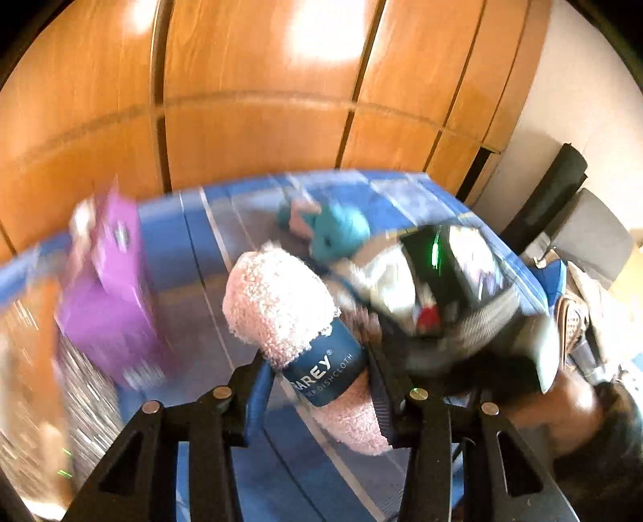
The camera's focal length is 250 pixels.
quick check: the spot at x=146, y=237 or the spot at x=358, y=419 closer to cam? The spot at x=358, y=419.
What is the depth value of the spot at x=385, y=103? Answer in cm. 47.1 cm.
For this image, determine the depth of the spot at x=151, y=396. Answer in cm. 16.9 cm.
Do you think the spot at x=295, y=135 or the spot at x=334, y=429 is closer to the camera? The spot at x=334, y=429.
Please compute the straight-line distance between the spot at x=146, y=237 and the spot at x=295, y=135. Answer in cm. 34.3 cm.
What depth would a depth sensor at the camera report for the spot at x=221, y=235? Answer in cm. 32.4 cm.
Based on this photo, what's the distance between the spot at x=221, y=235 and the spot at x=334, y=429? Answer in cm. 29.4 cm.
